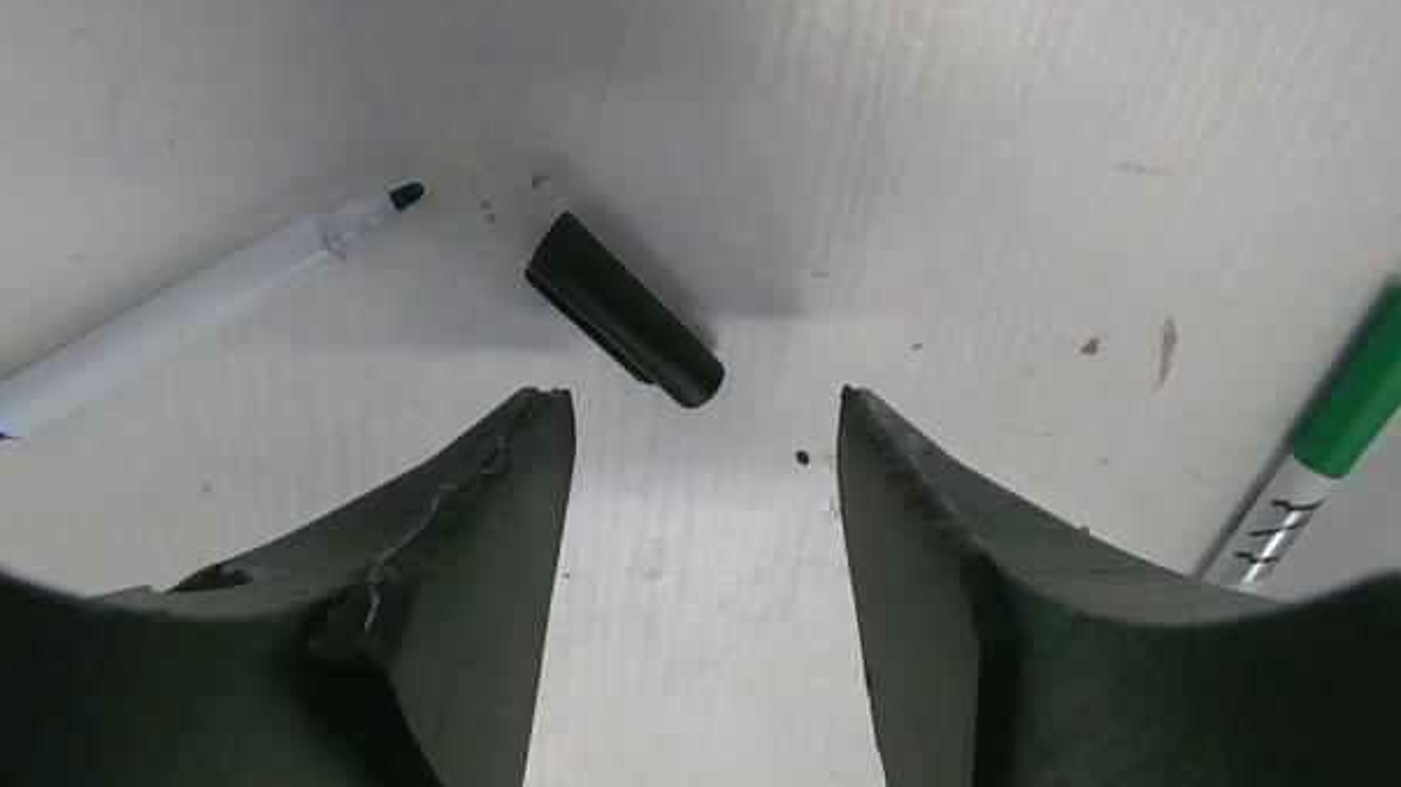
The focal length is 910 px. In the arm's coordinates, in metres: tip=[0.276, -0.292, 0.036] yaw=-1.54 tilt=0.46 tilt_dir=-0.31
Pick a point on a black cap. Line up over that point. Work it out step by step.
Black cap: pixel (572, 270)
Spot straight below the gripper: (690, 367)
Offset right in the picture ≈ -0.019 m
Offset up in the picture ≈ 0.020 m
Picture right, in the arm's axes = (cos(yaw), sin(yaw)) = (cos(-1.54), sin(-1.54)) = (0.031, -1.000)
Picture up, in the arm's axes = (-sin(yaw), cos(yaw)) = (1.000, 0.031)
Move = offset right · picture right + offset up · picture up = -0.019 · (0.031, -1.000) + 0.020 · (1.000, 0.031) = (0.019, 0.020) m
New position = tip + move = (0.276, -0.292) + (0.019, 0.020) = (0.295, -0.272) m
Length of the move = √(0.019² + 0.020²) = 0.028 m
Lined up before moving (within 0.02 m)? 0.028 ≥ 0.02, so no
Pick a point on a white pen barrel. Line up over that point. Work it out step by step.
White pen barrel: pixel (145, 335)
Spot straight below the gripper: (690, 367)
Offset right in the picture ≈ -0.091 m
Offset up in the picture ≈ 0.011 m
Picture right, in the arm's axes = (cos(yaw), sin(yaw)) = (cos(-1.54), sin(-1.54)) = (0.031, -1.000)
Picture up, in the arm's axes = (-sin(yaw), cos(yaw)) = (1.000, 0.031)
Move = offset right · picture right + offset up · picture up = -0.091 · (0.031, -1.000) + 0.011 · (1.000, 0.031) = (0.008, 0.091) m
New position = tip + move = (0.276, -0.292) + (0.008, 0.091) = (0.284, -0.201) m
Length of the move = √(0.008² + 0.091²) = 0.091 m
Lined up before moving (within 0.02 m)? 0.091 ≥ 0.02, so no
